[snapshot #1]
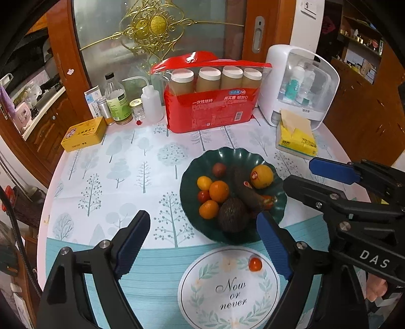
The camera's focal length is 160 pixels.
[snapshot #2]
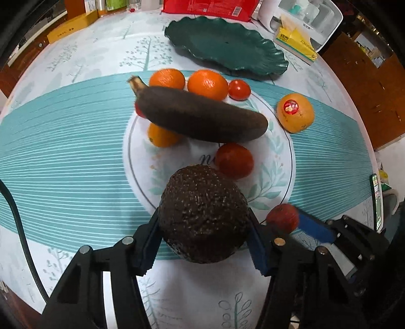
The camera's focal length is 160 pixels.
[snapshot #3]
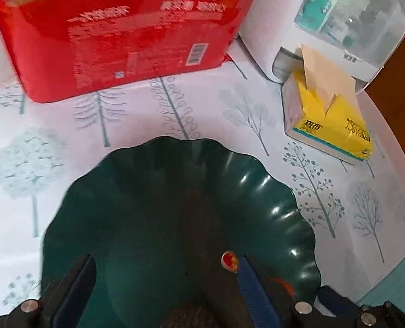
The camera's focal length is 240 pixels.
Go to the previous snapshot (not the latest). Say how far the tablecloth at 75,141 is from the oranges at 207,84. 15.9 cm
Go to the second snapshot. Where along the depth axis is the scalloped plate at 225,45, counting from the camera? It's 22.1 cm away.
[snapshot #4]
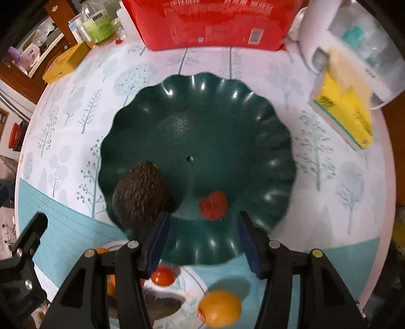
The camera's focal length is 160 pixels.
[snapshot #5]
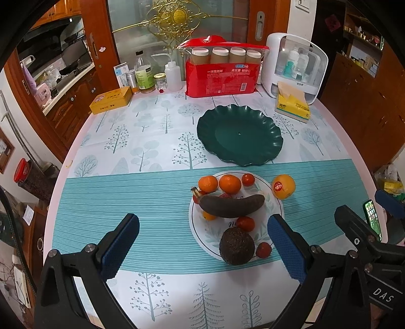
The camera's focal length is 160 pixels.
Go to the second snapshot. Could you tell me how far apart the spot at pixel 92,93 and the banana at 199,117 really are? I get 16.9 cm.
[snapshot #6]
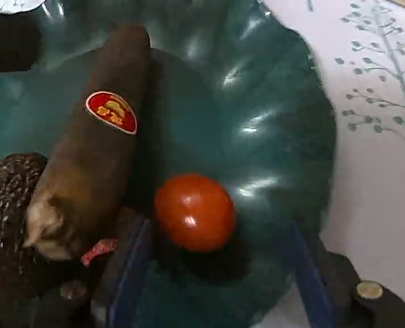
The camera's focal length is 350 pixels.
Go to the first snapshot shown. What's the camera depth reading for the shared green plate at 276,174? Estimated at 35.6 cm.
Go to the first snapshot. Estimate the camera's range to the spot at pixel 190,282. The camera is 24.3 cm from the spot at pixel 190,282.
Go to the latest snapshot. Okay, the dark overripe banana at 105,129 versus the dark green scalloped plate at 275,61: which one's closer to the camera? That would be the dark overripe banana.
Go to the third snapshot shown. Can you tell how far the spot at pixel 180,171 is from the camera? Roughly 22.8 cm.
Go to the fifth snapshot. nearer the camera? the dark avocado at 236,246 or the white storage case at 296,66 That would be the dark avocado.
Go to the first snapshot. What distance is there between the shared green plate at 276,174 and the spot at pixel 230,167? It's about 11.9 cm.
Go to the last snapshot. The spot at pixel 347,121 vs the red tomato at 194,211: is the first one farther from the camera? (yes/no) Yes
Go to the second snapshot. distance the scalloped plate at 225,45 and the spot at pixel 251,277 Looks like 36.0 cm.
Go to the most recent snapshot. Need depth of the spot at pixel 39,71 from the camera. Somewhere near 20.8 cm.
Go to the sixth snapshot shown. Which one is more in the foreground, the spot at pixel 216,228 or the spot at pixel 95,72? The spot at pixel 216,228 is in front.
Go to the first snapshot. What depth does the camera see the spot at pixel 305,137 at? Depth: 39.0 cm.
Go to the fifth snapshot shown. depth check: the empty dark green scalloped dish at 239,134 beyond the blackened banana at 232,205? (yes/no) Yes
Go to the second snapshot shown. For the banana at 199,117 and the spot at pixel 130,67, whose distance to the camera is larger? The spot at pixel 130,67 is the more distant one.
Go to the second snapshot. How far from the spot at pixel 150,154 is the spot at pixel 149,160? About 0.6 cm apart.
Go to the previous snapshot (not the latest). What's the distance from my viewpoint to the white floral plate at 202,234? I'd estimate 28.6 cm.
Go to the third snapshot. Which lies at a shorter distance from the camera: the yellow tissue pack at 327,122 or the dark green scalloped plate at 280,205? That's the dark green scalloped plate.
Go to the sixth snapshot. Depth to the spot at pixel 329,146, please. Around 14.4 cm.
